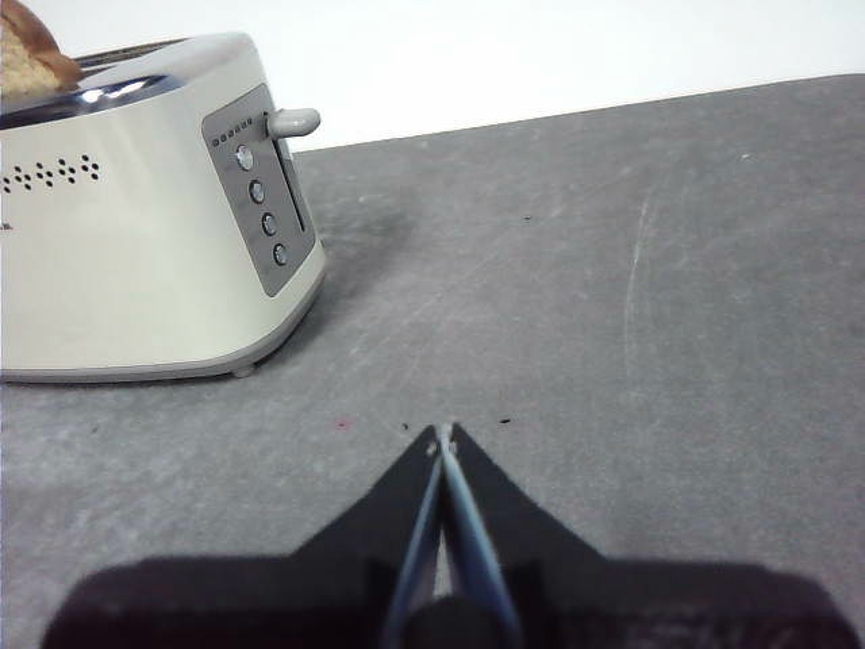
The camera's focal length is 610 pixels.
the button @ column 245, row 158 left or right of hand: left
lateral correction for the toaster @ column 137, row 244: left
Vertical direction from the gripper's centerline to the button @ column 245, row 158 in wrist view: up
